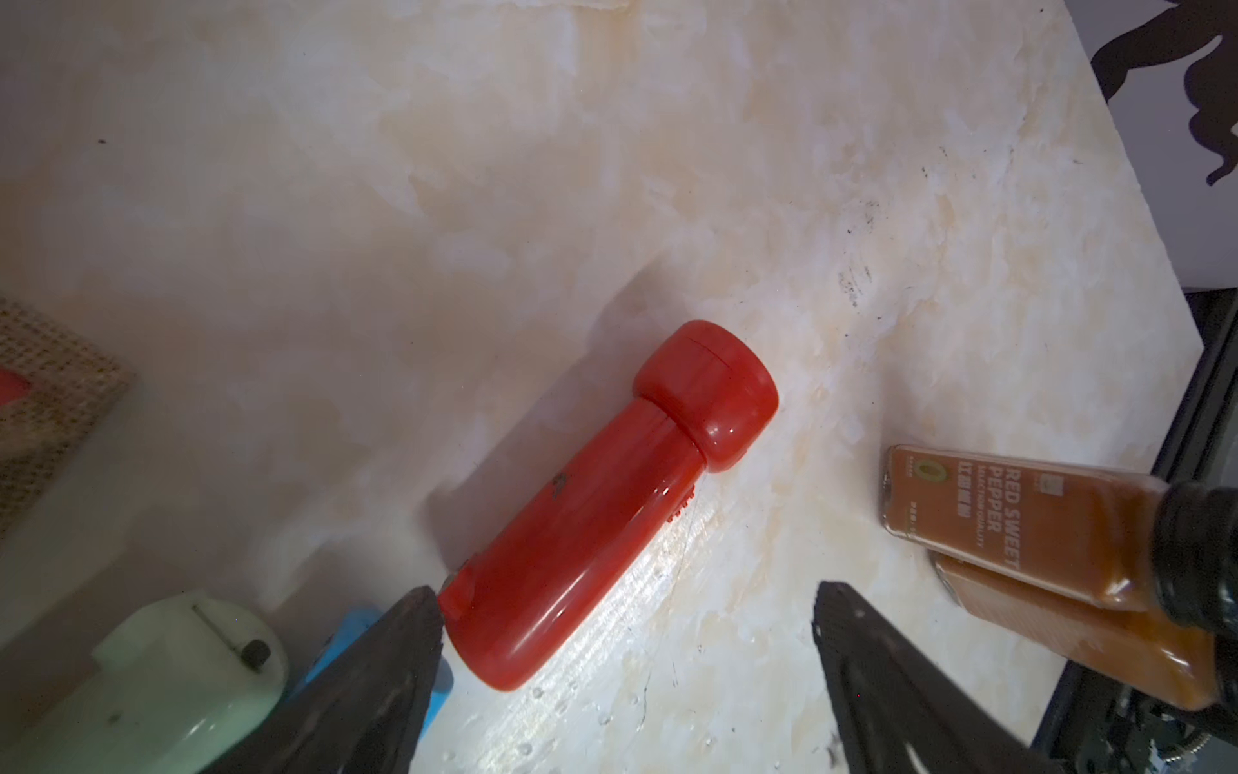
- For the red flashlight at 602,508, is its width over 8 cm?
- Nope
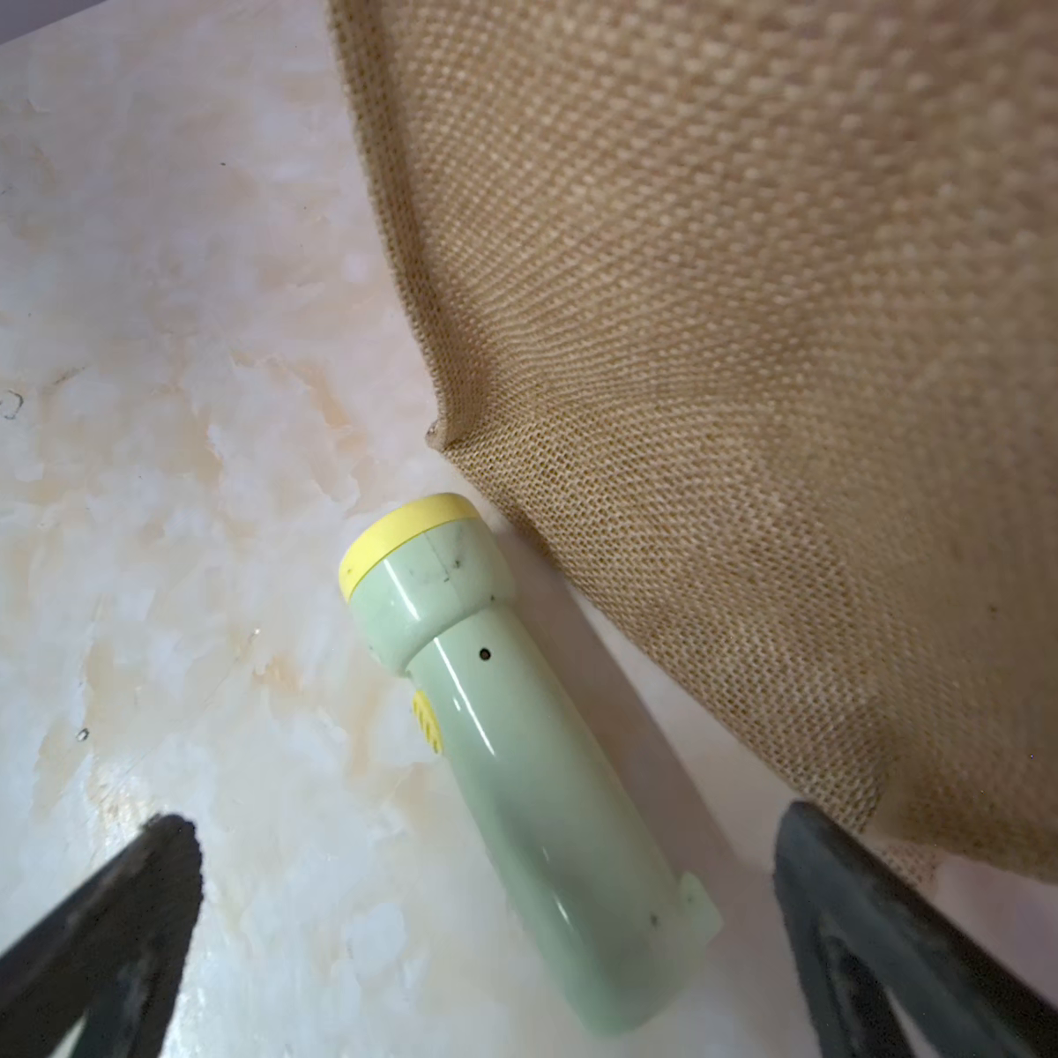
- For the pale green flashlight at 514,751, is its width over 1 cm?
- Yep
